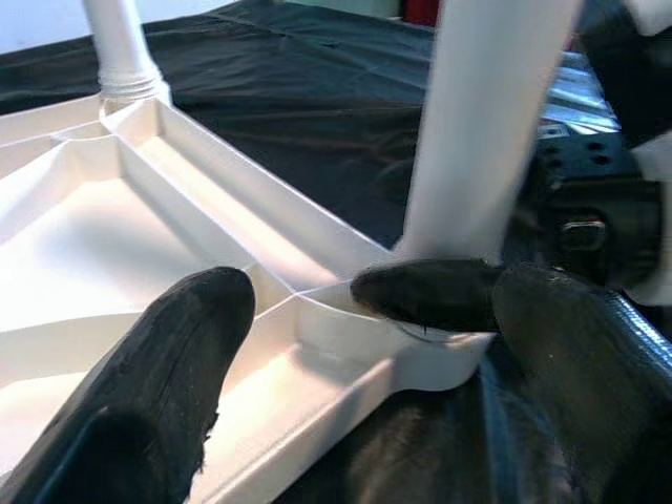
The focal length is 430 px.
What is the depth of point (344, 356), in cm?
18.8
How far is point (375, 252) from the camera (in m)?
0.21
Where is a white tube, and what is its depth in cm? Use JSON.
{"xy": [498, 47], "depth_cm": 11.6}
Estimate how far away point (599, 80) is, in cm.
11.9
